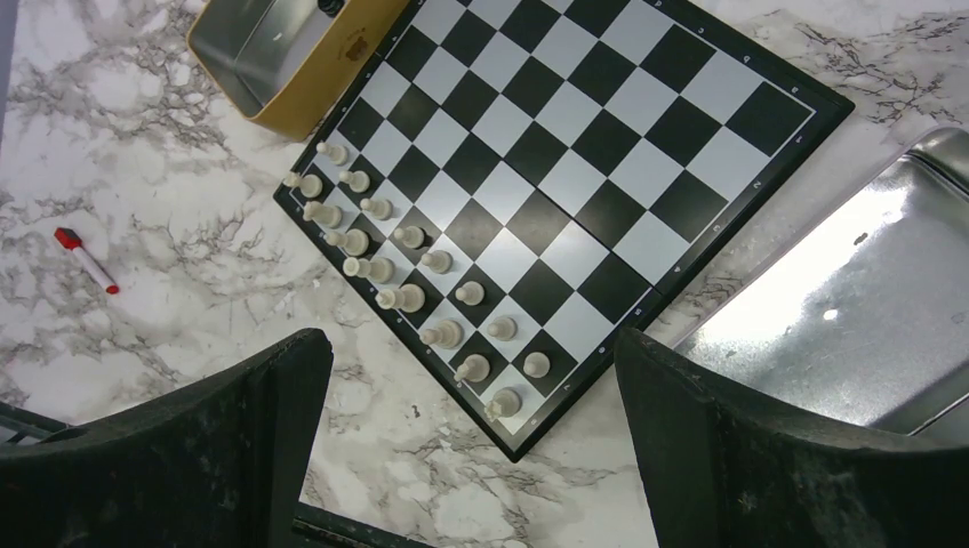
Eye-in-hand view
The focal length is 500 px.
How much do the fingers need to go left or right to get in line with the board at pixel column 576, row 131, in cm? Answer in JSON. Use signs: + is right.
=> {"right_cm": 6.2}
how much further forward from the gripper tips to the board
(Unit: cm) Answer in JSON.
=> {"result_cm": 19.0}
